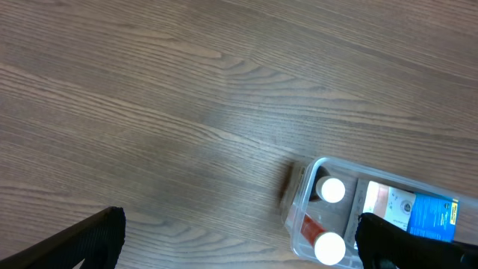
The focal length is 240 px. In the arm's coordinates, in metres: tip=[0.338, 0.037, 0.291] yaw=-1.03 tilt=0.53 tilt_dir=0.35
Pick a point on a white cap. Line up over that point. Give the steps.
White cap: pixel (329, 246)
Spot straight below the gripper: (217, 167)
Error right in the picture ≈ 0.119 m
Error up in the picture ≈ -0.075 m
Picture right, in the arm's axes = (cos(yaw), sin(yaw)) = (cos(-1.03), sin(-1.03)) = (0.515, -0.857)
Picture up, in the arm's axes = (-sin(yaw), cos(yaw)) = (0.857, 0.515)
Move = error right × picture right + error up × picture up = 0.119 × (0.515, -0.857) + (-0.075) × (0.857, 0.515) = (-0.003, -0.141) m
Target = tip + move = (0.338, 0.037) + (-0.003, -0.141) = (0.335, -0.104) m
Length of the move = √((-0.003)² + (-0.141)²) = 0.141 m
Lined up already (within 0.02 m)? 0.141 ≥ 0.02, so no
